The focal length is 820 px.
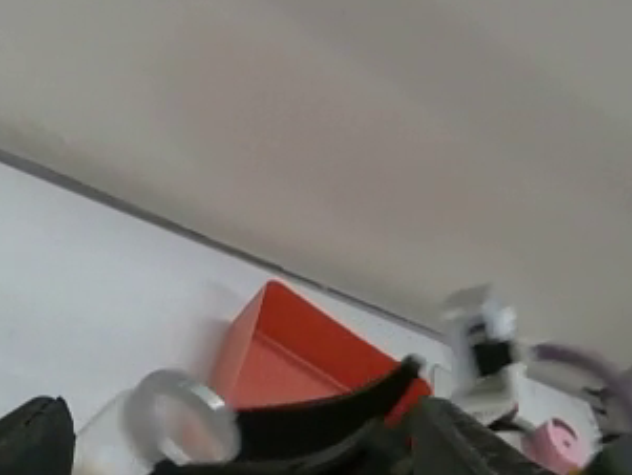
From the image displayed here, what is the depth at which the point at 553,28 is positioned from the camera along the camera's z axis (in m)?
0.695

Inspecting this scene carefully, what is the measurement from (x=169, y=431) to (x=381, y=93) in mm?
410

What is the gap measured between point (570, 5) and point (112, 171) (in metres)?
0.405

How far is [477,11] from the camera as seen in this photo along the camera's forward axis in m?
0.676

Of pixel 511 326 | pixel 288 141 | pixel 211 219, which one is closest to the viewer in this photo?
pixel 511 326

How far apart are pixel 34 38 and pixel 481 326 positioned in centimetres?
44.8

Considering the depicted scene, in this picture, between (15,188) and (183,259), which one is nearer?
(15,188)

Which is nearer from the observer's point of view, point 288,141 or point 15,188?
point 15,188

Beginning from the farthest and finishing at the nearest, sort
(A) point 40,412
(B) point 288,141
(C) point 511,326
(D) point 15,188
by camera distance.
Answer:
1. (B) point 288,141
2. (D) point 15,188
3. (C) point 511,326
4. (A) point 40,412

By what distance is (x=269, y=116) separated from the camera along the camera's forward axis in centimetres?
71.6

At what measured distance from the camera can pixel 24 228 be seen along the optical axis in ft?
2.121

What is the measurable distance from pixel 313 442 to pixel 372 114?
37.7cm

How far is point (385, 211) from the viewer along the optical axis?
2.662ft

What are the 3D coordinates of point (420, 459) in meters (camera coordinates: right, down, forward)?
(0.018, 0.038, 0.138)

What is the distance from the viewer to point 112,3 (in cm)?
62.6

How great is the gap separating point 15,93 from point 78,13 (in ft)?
0.296

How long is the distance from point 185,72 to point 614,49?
0.358 meters

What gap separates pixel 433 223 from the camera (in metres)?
0.831

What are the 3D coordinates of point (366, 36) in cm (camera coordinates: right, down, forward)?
(3.9, -15.8, 67.7)

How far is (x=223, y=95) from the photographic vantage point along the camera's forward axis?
697 millimetres

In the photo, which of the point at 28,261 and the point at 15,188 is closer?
the point at 28,261

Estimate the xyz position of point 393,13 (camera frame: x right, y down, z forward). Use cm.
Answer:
(6.0, -17.3, 66.7)

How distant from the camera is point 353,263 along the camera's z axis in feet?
2.805
